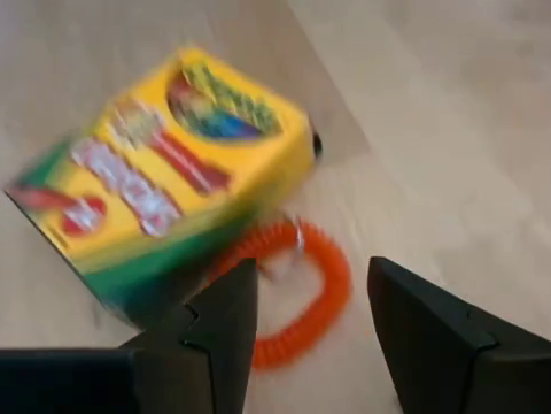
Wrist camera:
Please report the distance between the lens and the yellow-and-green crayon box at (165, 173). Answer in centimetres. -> 13.6
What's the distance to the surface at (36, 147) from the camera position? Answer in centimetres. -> 18.6
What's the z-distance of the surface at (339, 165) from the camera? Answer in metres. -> 0.168
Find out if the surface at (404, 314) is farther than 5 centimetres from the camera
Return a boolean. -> True
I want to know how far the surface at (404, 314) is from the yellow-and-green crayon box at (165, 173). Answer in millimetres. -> 96
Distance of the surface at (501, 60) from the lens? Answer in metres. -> 0.194
